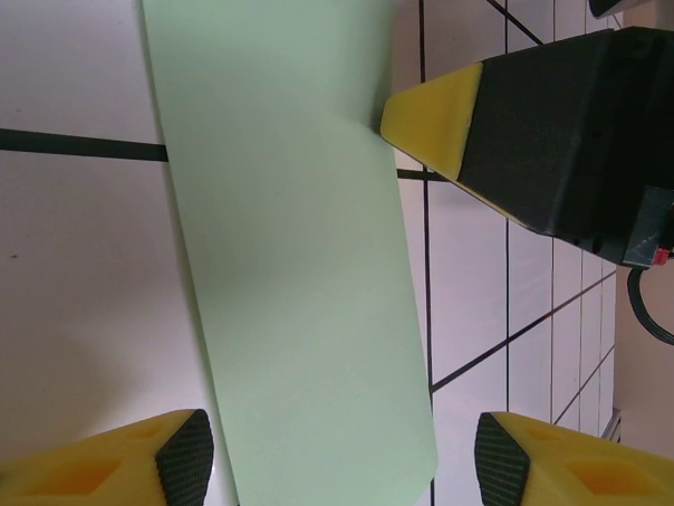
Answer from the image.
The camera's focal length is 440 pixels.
Lining the jaws up with the mint-green paper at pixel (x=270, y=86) requires a translation of 0.021 metres left and 0.063 metres up.
The mint-green paper lies ahead of the gripper tips, along the gripper axis, by 0.071 metres.
